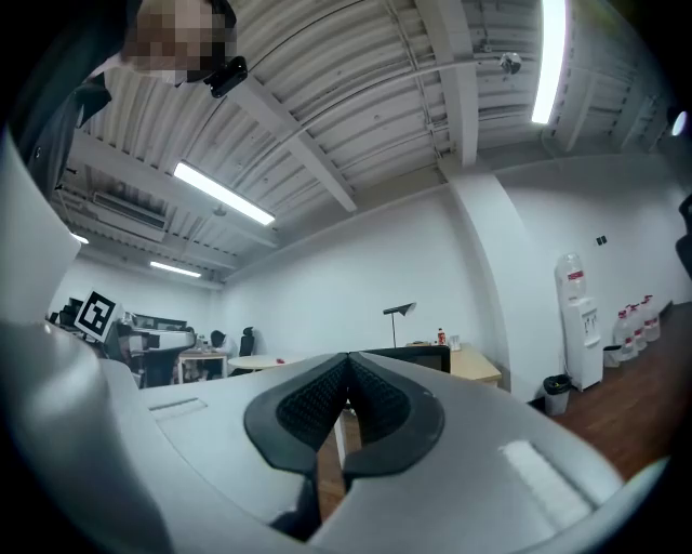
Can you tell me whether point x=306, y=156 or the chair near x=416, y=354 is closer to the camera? the chair near x=416, y=354
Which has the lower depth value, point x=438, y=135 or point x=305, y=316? It's point x=438, y=135.
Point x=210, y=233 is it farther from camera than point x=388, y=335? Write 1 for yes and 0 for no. 1
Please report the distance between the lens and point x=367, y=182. 2.25 m from the camera.
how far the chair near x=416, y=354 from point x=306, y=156 Straight line: 1.90 m.
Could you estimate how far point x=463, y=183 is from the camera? About 1.57 m from the camera.
